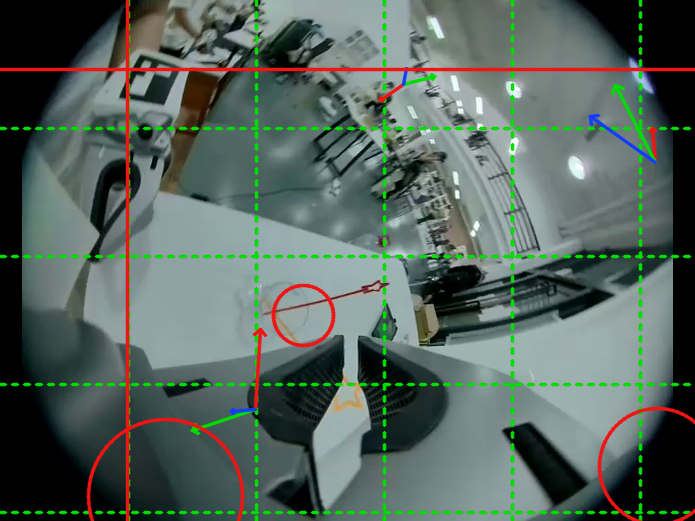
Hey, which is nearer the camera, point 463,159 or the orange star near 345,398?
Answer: the orange star near 345,398
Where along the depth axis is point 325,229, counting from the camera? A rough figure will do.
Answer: 1.6 m
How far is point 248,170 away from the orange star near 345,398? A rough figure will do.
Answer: 1.6 m
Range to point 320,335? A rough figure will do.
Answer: 0.4 m
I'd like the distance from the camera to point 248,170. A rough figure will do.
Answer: 1.1 m
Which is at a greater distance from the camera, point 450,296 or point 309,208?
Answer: point 450,296
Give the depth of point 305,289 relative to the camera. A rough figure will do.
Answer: 0.4 m
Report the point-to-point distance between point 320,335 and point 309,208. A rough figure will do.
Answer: 1.4 m
